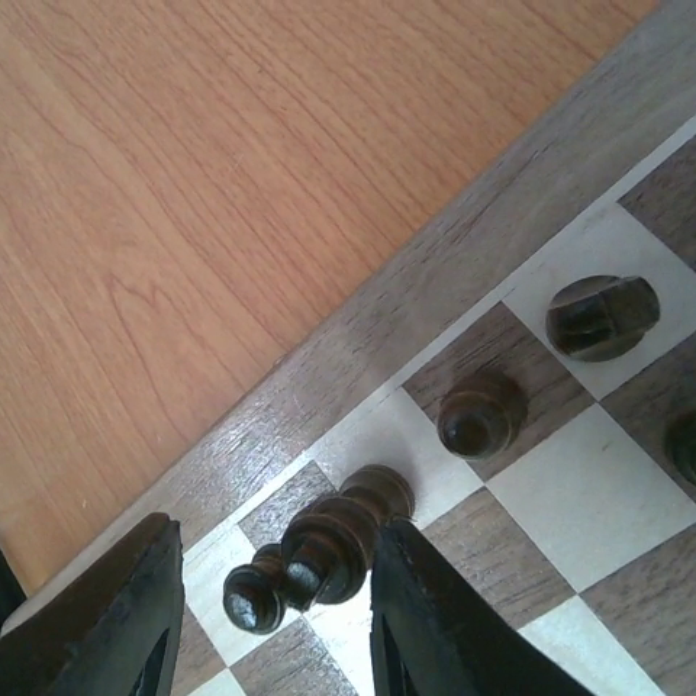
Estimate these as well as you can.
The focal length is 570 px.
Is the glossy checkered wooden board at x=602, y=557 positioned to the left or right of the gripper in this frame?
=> Right.
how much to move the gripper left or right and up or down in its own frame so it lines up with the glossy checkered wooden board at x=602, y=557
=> Right: 69 mm / down: 22 mm.
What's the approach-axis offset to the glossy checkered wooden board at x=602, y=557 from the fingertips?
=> ~20 mm.
